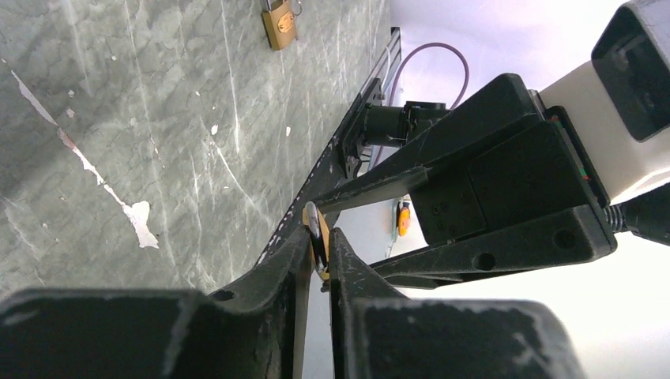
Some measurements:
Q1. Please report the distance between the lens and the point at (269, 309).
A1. It's roughly 0.062m from the lens.

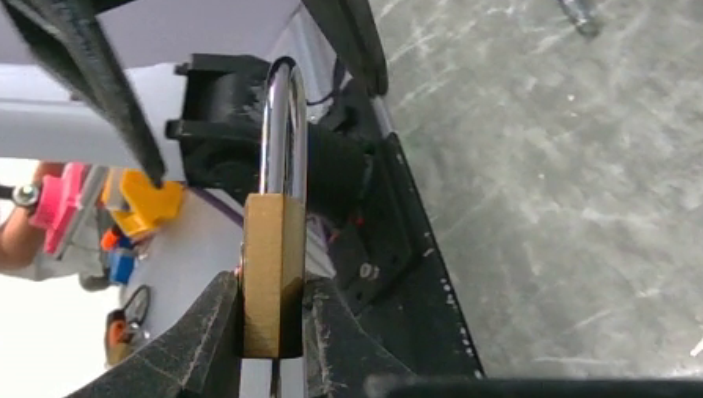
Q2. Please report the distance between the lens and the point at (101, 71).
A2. It's roughly 0.154m from the lens.

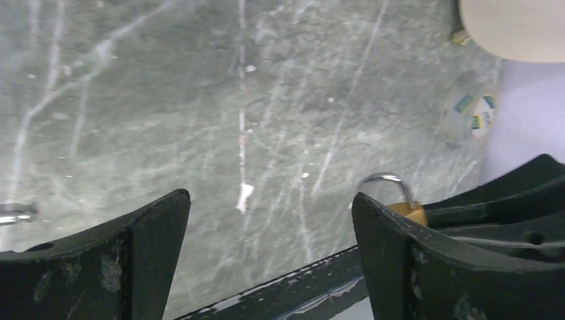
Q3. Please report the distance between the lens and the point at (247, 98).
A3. It's roughly 0.282m from the lens.

